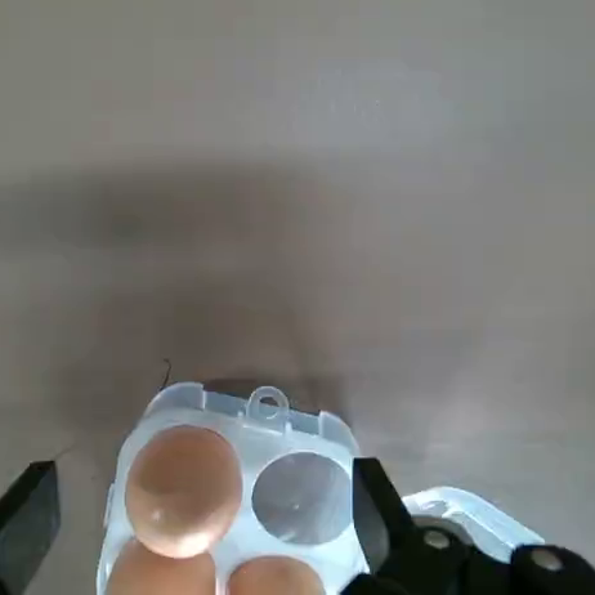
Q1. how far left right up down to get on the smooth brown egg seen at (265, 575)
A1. 2.0 centimetres right; 6.2 centimetres down.

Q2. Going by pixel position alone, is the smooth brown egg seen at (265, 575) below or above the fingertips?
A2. Below.

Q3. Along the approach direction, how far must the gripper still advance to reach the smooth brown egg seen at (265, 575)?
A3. 3.1 centimetres.

